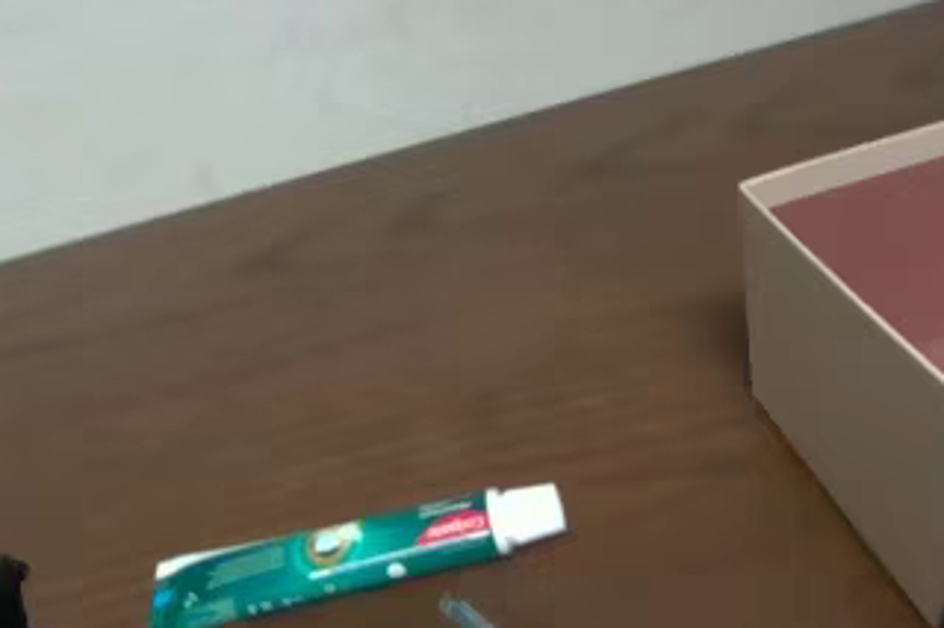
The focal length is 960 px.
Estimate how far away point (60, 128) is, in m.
0.571
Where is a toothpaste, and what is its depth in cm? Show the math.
Position in the image: (219, 585)
Edges: (154, 604), (559, 499)
Size in pixels = sqrt((559 - 154)^2 + (604 - 499)^2) = 418 px
True size ≈ 14.2 cm
Depth = focal length * true size / size in pixels = 960 * 14.2 / 418 = 32.6 cm
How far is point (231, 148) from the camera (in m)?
0.600
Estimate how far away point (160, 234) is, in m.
0.586
